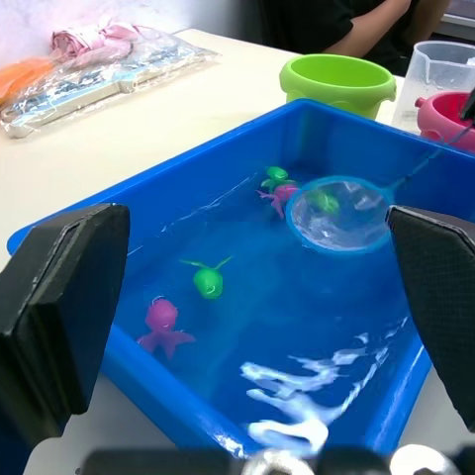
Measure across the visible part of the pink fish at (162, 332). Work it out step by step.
Real size ~ 2.7 cm
Opposite edges: (147, 312), (175, 350)
Size in pixels = sqrt((175 - 147)**2 + (350 - 312)**2) = 47 px
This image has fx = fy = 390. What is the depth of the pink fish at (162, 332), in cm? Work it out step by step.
Distance = focal length * real size / size in pixels = 390 * 2.7 / 47 = 22.4 cm
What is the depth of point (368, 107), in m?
0.347
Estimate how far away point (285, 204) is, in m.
0.314
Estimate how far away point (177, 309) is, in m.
0.229
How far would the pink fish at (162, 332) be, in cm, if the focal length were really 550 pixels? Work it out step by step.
Distance = focal length * real size / size in pixels = 550 * 2.7 / 47 = 31.6 cm
